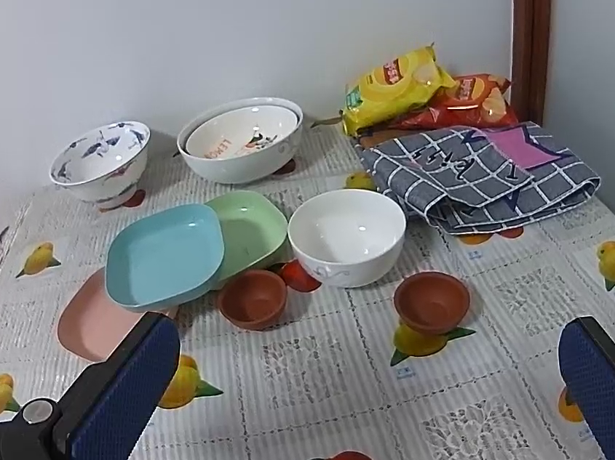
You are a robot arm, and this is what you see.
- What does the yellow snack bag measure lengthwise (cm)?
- Around 16.7 cm
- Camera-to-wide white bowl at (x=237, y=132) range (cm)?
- Around 72.0 cm
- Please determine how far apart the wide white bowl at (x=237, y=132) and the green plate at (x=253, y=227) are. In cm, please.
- Around 23.0 cm
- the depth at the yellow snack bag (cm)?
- Around 66.9 cm
